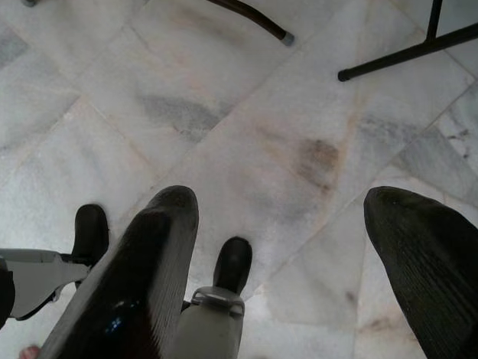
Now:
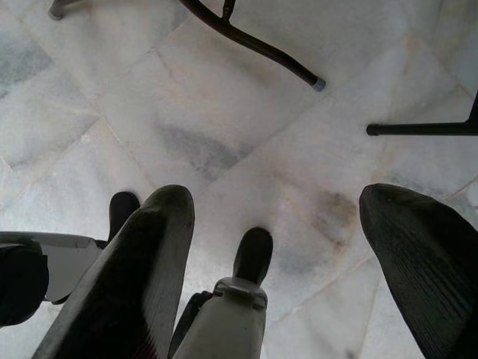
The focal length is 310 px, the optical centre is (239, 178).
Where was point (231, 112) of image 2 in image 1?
[208, 75]
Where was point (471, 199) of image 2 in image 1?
[443, 130]
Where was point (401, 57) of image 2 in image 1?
[361, 8]
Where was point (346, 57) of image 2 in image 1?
[311, 12]
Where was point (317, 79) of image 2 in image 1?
[286, 33]
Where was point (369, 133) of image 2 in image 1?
[340, 79]
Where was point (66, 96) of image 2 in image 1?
[46, 78]
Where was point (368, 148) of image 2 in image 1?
[341, 94]
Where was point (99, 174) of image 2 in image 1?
[84, 150]
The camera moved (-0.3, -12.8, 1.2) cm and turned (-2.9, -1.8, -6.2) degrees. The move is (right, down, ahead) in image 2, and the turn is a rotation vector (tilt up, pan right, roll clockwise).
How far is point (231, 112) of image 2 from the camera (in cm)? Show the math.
Same point in image 1: (208, 75)
Lens distortion: small
With the camera's turn undone = (208, 75) rotated by (2.9, 1.8, 6.2) degrees = (230, 55)
Parallax in y = 55 − 112 = -57 px
Pixels from centre = 55 − 178 = -123 px
Depth = (focal length × move down − pixels from centre × move ahead) ÷ parallax = (310 × (-12.8) − (-123) × 1.2) ÷ (-57) = (-3968 − (-147.6)) ÷ (-57) = -3820.4 ÷ (-57) = 67.0 cm
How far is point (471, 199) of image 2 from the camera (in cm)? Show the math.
Same point in image 1: (443, 130)
Lens distortion: small
With the camera's turn undone = (443, 130) rotated by (2.9, 1.8, 6.2) degrees = (464, 136)
Parallax in y = 136 − 199 = -63 px
Pixels from centre = 136 − 178 = -42 px
Depth = (focal length × move down − pixels from centre × move ahead) ÷ parallax = (310 × (-12.8) − (-42) × 1.2) ÷ (-63) = (-3968 − (-50.4)) ÷ (-63) = -3917.6 ÷ (-63) = 62.2 cm
